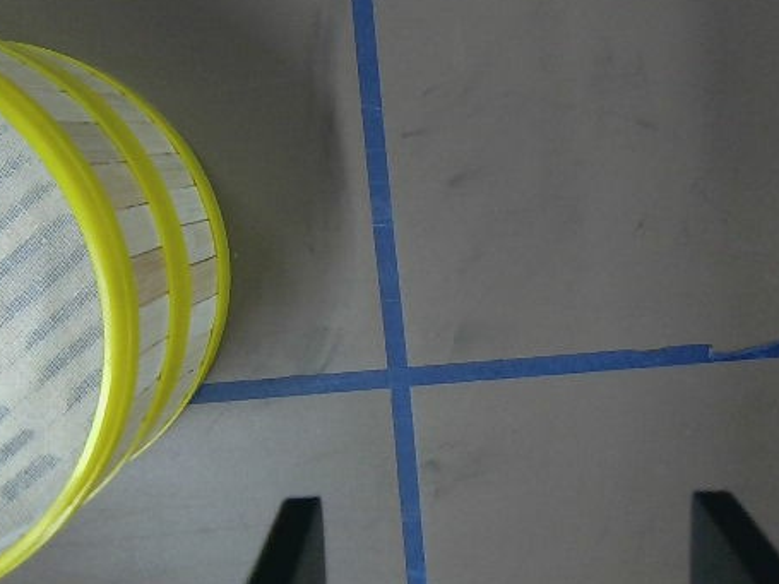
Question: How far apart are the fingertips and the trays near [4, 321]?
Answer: Approximately 9.1 in

